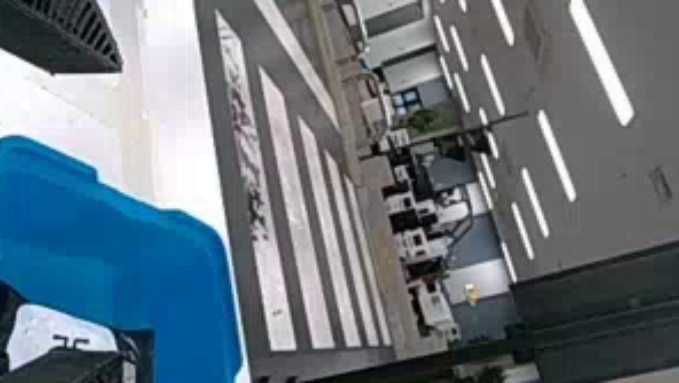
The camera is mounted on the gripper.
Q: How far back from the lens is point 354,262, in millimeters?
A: 5390 millimeters
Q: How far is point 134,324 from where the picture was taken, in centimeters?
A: 39 centimeters
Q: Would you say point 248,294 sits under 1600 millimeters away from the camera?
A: no
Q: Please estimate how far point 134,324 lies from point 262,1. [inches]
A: 188 inches
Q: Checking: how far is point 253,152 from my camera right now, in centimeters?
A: 318 centimeters
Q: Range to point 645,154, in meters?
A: 4.21 meters
